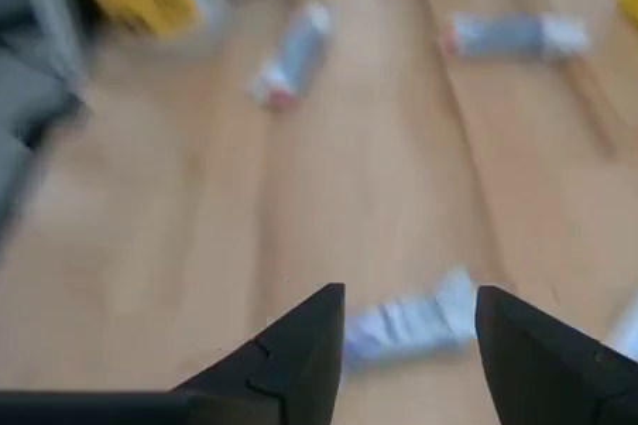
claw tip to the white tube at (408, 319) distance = 10.7 centimeters
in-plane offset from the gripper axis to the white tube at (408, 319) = right: 0.5 centimeters, then down: 6.1 centimeters
